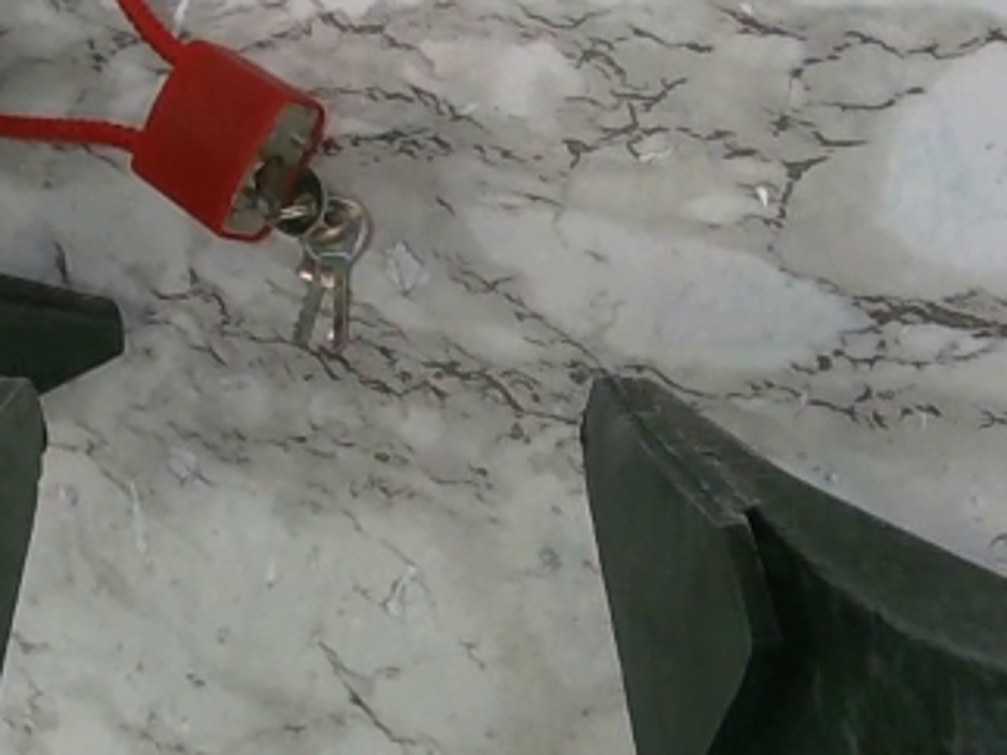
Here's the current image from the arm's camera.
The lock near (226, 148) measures 3.5 cm across.
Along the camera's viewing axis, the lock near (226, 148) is 25.2 cm out.
